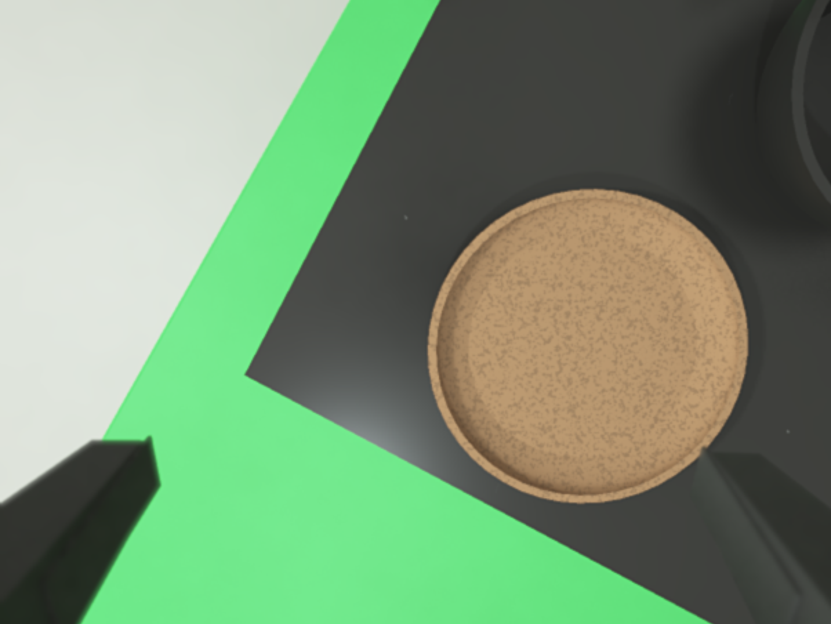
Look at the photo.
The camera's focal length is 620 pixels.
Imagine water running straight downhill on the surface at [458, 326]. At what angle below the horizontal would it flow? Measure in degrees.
about 21°

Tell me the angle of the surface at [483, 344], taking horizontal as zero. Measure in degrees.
about 0°

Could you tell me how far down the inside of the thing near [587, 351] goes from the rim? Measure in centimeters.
about 1 centimetre

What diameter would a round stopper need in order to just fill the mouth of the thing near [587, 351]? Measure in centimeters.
about 13 centimetres

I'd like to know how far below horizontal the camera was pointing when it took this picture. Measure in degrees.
about 82°

